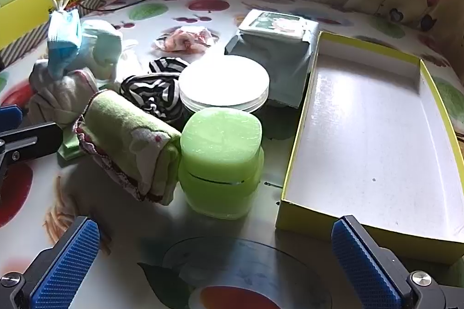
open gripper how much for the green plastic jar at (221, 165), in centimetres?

5.0 cm

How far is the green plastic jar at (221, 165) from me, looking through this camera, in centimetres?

It's 15.5 cm away.

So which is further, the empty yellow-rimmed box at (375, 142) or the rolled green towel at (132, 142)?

Probably the empty yellow-rimmed box.

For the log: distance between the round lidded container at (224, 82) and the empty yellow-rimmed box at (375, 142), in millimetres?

approx 154 mm

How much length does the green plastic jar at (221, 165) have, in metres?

0.075 m.

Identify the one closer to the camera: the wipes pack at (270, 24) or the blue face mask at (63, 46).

It looks like the blue face mask is nearer.

